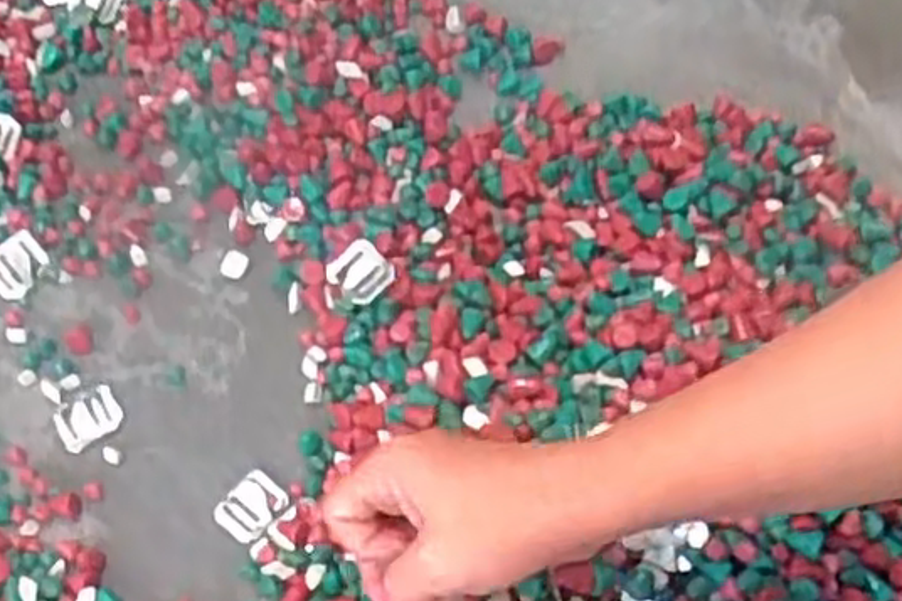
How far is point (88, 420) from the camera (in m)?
0.599
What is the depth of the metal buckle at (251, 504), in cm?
57.5
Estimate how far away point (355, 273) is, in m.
0.607
